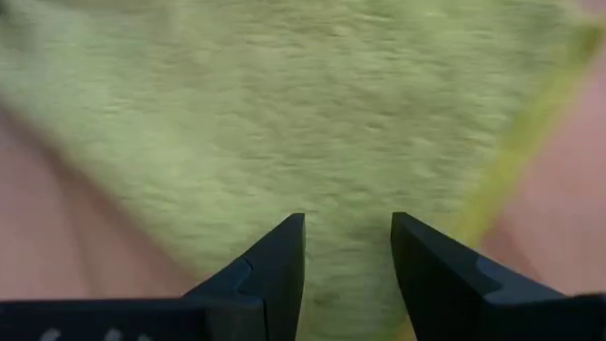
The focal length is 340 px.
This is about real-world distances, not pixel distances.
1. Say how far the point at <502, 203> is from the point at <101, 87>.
Around 17.2 centimetres.
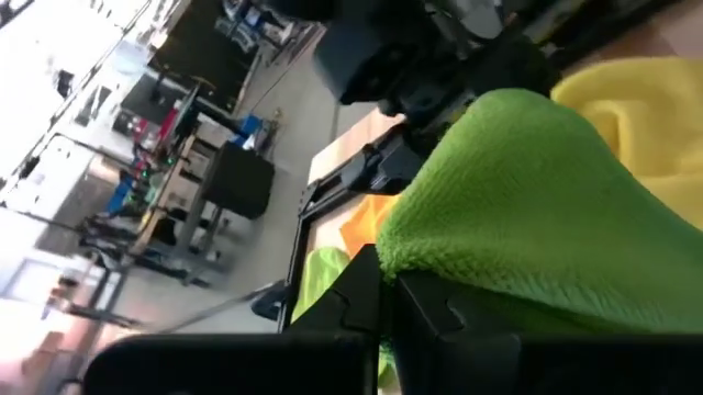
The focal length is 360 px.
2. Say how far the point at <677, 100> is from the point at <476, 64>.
Around 18.2 centimetres.
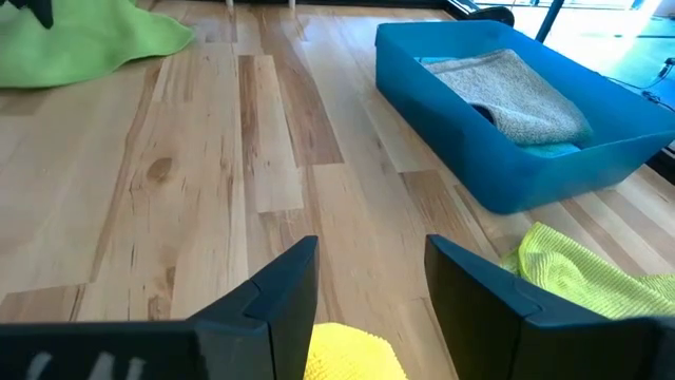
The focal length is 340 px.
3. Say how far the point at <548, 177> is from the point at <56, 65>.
Around 47.8 centimetres.
